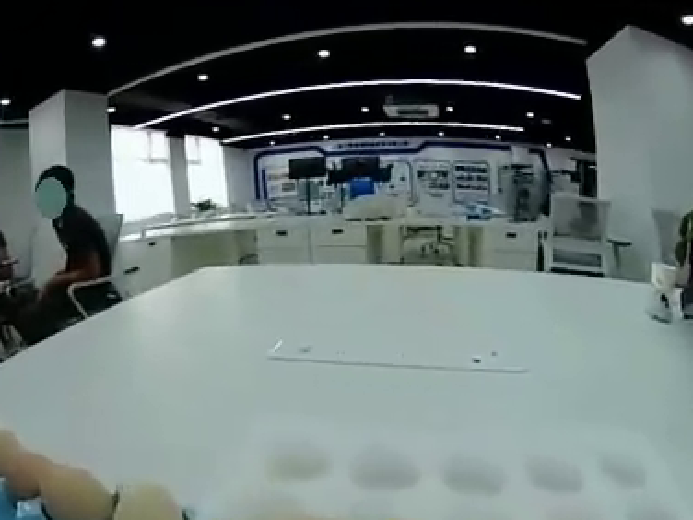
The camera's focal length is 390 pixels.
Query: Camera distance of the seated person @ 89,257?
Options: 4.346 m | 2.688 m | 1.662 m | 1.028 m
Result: 1.662 m
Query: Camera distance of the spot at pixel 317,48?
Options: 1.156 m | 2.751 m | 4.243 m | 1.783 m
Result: 4.243 m
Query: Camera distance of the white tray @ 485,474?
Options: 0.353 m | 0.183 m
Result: 0.183 m
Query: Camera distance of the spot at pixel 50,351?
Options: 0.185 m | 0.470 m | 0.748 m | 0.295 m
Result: 0.470 m
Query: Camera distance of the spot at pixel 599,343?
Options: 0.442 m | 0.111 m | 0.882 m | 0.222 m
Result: 0.442 m
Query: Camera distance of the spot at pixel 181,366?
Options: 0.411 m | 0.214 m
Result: 0.411 m
